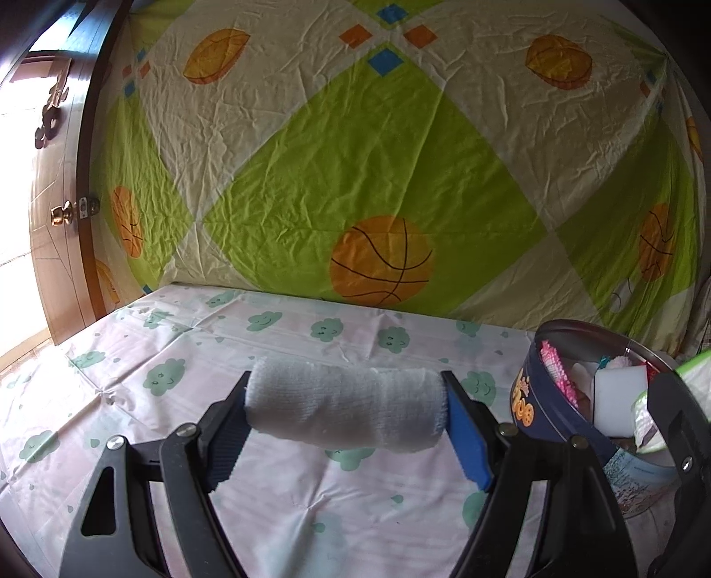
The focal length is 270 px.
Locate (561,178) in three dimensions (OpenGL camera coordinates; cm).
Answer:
(30.4, 17.8, -26.4)

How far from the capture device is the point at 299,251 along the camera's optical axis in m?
0.396

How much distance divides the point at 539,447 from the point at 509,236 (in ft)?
1.116

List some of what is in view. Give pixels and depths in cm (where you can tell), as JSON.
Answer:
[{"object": "cloud-print sheet", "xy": [133, 356], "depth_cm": 26.7}, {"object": "white sponge", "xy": [616, 403]}, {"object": "rolled white towel", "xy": [345, 411], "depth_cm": 9.2}]

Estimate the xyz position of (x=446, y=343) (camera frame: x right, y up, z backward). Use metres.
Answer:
(0.137, -0.054, -0.355)

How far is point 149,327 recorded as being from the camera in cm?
33.5

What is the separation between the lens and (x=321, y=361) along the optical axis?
0.304 meters

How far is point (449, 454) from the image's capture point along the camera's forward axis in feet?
0.609

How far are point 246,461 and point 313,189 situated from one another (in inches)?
13.06

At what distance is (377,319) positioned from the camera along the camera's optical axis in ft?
1.329

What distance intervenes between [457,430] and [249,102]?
1.503 ft

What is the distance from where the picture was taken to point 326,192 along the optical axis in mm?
348

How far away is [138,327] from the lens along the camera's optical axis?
0.331 m

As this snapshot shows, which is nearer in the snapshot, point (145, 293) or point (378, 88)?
point (378, 88)

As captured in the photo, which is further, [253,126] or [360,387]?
[253,126]

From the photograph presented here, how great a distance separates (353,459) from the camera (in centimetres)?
18.3

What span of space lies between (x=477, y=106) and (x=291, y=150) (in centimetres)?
26.4

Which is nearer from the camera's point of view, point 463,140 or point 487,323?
point 463,140
